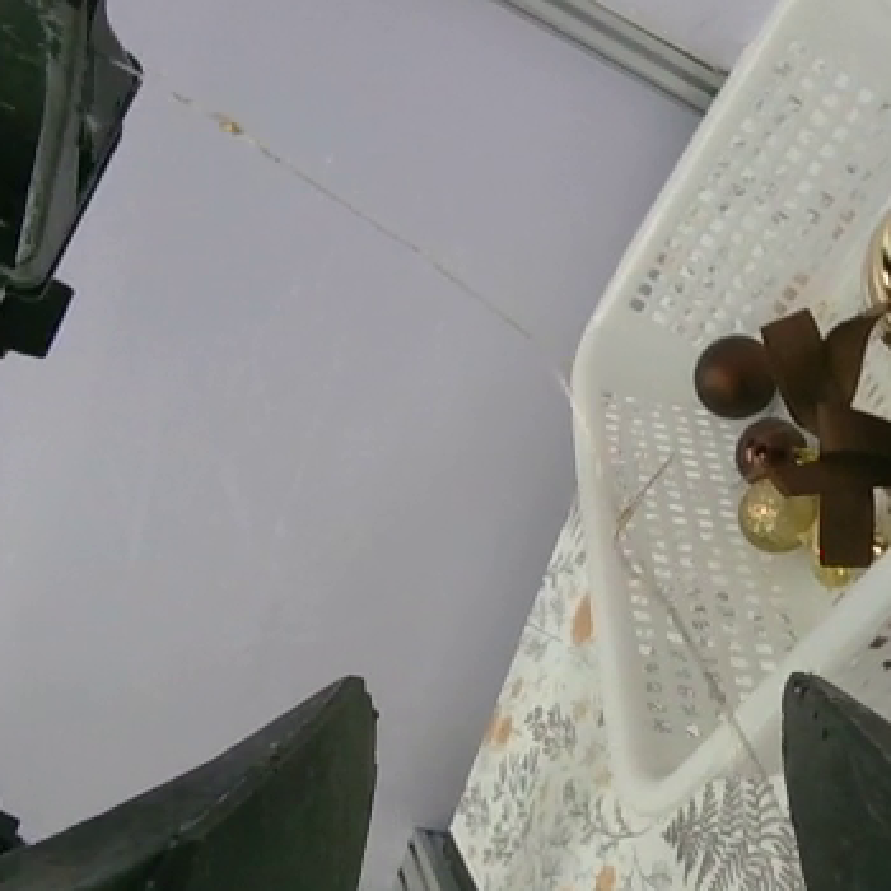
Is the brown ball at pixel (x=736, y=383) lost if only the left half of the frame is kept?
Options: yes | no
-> yes
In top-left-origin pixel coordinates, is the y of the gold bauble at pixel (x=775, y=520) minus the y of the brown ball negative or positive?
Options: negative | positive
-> positive
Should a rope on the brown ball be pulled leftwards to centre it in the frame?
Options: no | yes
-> yes
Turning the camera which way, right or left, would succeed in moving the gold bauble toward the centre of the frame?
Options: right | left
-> right
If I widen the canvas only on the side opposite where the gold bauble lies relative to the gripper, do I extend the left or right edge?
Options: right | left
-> left
